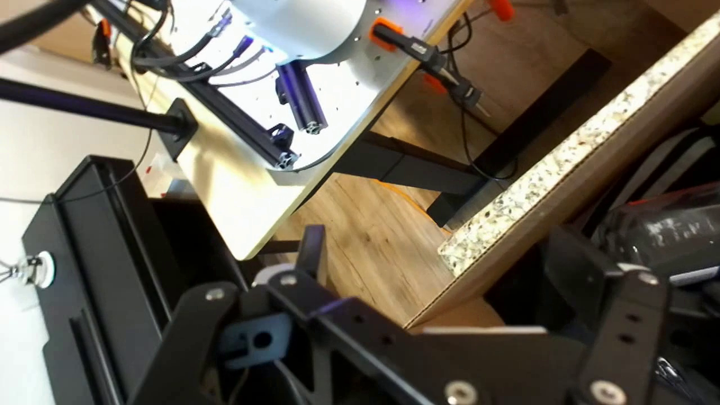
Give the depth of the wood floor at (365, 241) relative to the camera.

165 centimeters

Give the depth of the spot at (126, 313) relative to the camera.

89 centimeters

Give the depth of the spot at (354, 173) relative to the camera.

72 centimeters

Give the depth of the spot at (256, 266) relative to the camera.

134 centimeters

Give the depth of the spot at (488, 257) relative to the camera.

25 centimeters

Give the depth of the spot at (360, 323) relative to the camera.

9 centimeters

